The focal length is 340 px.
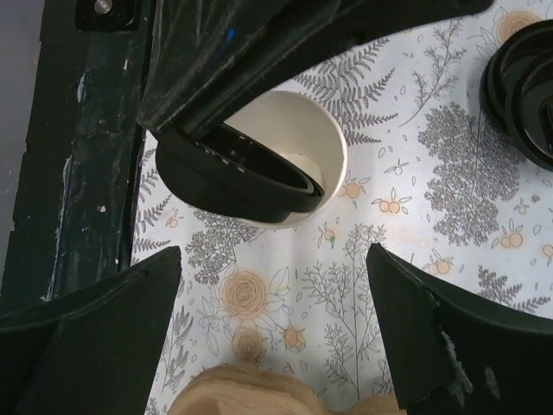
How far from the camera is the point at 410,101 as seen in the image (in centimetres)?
29.3

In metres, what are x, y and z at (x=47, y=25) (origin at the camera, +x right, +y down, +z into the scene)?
(-0.248, -0.201, 0.363)

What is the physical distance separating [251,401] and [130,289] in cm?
14.4

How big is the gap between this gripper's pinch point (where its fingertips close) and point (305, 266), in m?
0.142

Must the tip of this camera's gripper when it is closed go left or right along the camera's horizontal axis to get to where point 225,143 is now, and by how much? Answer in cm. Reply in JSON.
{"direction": "left", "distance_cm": 2.6}

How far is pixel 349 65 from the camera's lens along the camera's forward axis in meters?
0.306

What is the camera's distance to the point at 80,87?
1.131ft

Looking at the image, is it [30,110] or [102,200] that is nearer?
[102,200]

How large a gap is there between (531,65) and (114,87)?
35.7cm

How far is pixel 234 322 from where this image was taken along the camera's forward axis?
0.287 metres

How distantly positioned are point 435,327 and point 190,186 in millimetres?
96

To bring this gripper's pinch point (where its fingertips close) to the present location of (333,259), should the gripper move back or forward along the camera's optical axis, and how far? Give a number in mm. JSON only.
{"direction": "forward", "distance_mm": 134}

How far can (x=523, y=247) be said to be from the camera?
26.4 centimetres

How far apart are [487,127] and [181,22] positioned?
26.9 cm

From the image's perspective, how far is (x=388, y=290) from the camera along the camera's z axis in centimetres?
12.4

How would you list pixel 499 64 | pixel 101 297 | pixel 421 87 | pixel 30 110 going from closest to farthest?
pixel 101 297 → pixel 499 64 → pixel 421 87 → pixel 30 110

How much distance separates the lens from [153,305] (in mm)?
117

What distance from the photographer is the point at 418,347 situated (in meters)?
0.097

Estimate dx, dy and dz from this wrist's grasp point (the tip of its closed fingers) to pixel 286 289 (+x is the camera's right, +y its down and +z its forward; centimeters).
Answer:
(0.9, 4.6, 13.6)

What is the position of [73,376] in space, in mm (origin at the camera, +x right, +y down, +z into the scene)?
(-44, 35, 72)

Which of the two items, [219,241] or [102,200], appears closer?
[219,241]

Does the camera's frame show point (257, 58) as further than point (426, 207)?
No

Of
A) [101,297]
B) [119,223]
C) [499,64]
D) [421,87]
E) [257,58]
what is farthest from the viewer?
[119,223]

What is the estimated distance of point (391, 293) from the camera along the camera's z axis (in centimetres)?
11.9

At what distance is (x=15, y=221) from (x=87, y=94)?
146 mm

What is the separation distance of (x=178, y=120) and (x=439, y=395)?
0.121 meters

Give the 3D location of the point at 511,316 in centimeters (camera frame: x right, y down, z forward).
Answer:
(5.4, 2.4, 7.6)
